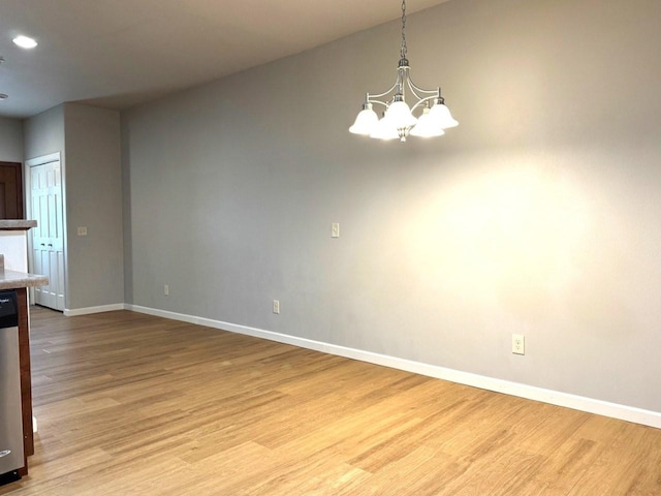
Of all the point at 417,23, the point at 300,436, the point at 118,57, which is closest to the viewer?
the point at 300,436

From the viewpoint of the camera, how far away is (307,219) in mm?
4359

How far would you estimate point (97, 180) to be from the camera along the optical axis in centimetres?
627

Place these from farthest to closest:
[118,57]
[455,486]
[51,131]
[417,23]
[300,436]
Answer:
[51,131] > [118,57] > [417,23] > [300,436] > [455,486]

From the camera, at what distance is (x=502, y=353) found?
10.6 ft

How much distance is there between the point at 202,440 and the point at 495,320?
1988 millimetres

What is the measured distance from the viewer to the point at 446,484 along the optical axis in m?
2.09

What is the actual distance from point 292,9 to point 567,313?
277 cm

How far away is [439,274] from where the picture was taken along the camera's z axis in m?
3.50

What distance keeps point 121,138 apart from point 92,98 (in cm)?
75

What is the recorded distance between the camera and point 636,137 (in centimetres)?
270

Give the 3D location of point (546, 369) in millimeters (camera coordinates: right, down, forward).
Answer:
(1365, 766, 3049)

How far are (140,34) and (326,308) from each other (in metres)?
2.71

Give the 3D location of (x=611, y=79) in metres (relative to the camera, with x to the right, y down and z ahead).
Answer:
(1.61, -0.96, 2.76)

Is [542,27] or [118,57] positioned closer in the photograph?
[542,27]

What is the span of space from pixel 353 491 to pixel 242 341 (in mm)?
2792

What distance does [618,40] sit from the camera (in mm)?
2727

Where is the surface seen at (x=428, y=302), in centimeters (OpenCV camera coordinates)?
(72, 40, 357)

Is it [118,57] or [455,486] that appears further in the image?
[118,57]

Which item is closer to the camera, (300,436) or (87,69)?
(300,436)

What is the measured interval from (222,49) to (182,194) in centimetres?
195

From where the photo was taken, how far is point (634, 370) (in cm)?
274

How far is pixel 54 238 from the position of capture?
6293 millimetres
